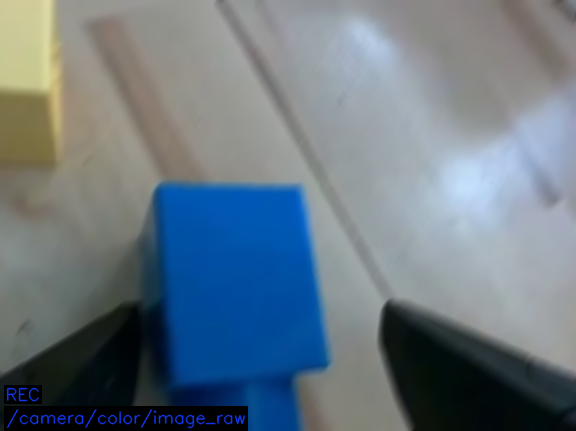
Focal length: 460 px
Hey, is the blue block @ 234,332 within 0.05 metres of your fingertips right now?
Yes
